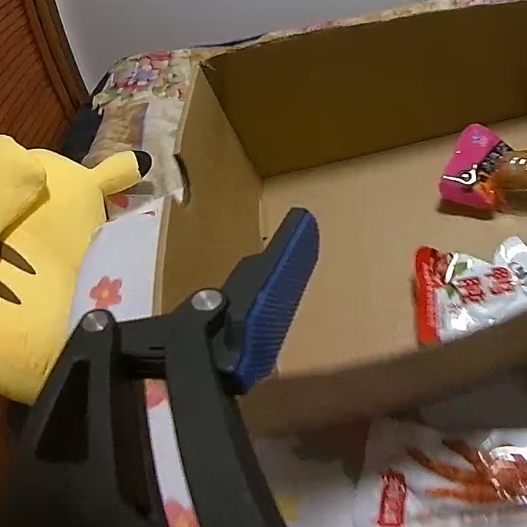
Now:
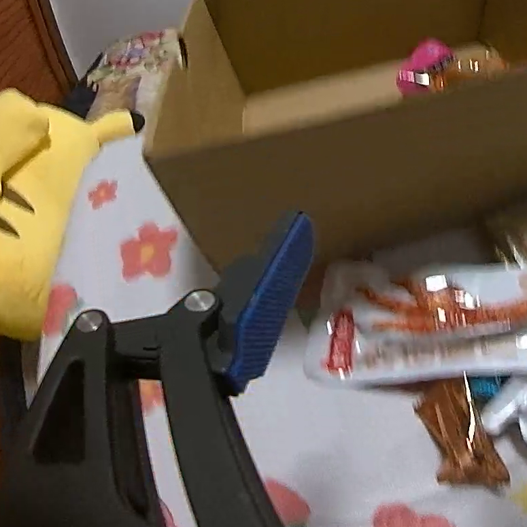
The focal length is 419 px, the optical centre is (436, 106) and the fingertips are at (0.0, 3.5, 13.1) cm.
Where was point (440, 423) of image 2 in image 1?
out of view
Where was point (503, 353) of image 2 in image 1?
out of view
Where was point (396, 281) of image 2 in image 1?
[449, 442]
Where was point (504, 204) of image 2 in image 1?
out of view
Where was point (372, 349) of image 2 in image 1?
[426, 510]
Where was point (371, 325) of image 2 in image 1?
[425, 490]
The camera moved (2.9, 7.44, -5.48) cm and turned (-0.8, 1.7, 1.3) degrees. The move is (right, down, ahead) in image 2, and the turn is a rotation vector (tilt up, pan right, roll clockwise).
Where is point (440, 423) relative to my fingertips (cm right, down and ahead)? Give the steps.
Same point in image 1: out of view, so can't triangulate
Estimated depth ≈ 15.7 cm
Right of the camera ≈ 0.2 cm
Down from the camera ≈ 15.1 cm
From the fingertips = (right, down, depth) − fingertips = (0.2, 15.1, 15.7) − (0.0, 3.5, 13.1) = (0.2, 11.6, 2.6) cm
Would the fingertips close on that exact spot? no
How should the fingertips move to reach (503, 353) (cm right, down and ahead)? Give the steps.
Same point in image 1: out of view, so can't triangulate
Estimated depth ≈ 18.1 cm
Right of the camera ≈ 3.4 cm
Down from the camera ≈ 12.4 cm
From the fingertips = (right, down, depth) − fingertips = (3.4, 12.4, 18.1) − (0.0, 3.5, 13.1) = (3.4, 8.9, 5.0) cm
Would the fingertips close on that exact spot? no
